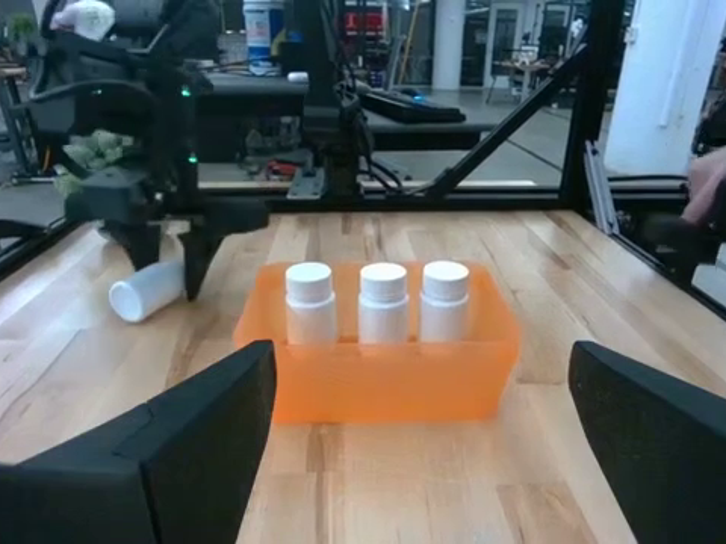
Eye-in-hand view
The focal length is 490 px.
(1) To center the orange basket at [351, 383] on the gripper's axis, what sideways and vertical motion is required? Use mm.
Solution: In gripper coordinates, pointing the fingers straight at the orange basket at [351, 383] calls for a shift of 30mm to the left and 123mm down.
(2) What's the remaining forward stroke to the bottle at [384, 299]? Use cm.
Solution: 24.1cm more.
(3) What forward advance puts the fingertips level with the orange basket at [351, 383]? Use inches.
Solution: About 7.4in.
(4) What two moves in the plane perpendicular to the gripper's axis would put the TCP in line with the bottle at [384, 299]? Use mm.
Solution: The sideways and vertical offset from the gripper's axis to the bottle at [384, 299] is 8mm to the left and 86mm down.
